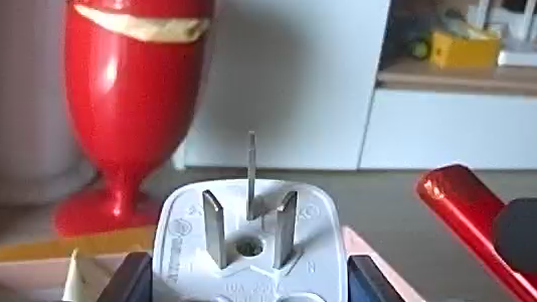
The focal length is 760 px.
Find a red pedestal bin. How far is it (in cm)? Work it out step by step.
Location: (139, 14)
Edge pixels: (64, 40), (203, 47)
Apparent size = √((203 − 64)² + (47 − 40)²) = 139 px
True size ≈ 23.1 cm
Depth = focal length × true size / apparent size = 760 × 23.1 / 139 = 126.3 cm
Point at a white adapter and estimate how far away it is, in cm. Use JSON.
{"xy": [250, 264], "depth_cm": 13.5}
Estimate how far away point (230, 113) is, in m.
1.74
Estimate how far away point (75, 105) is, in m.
1.25
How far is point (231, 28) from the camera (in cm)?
167.1
